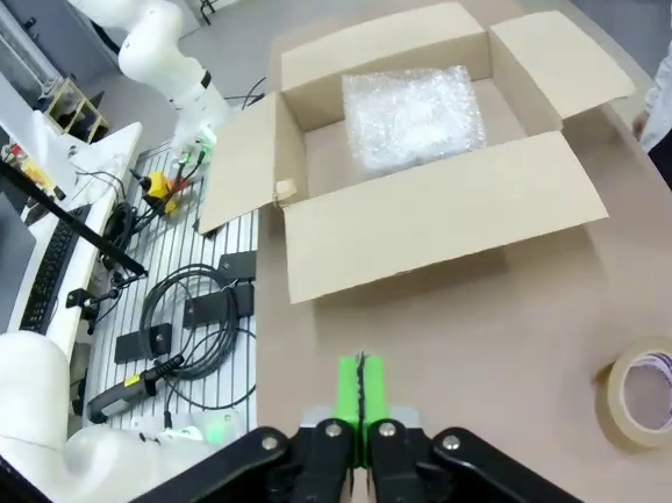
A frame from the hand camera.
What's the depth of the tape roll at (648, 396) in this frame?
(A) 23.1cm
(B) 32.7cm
B
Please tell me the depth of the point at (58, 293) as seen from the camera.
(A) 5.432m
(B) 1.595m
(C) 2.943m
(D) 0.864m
D
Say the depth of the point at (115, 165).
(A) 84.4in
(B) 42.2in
B
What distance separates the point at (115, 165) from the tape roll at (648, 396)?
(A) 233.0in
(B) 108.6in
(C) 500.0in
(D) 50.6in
D
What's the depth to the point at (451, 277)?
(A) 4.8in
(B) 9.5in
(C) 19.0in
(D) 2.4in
C
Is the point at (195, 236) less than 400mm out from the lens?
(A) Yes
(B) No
B
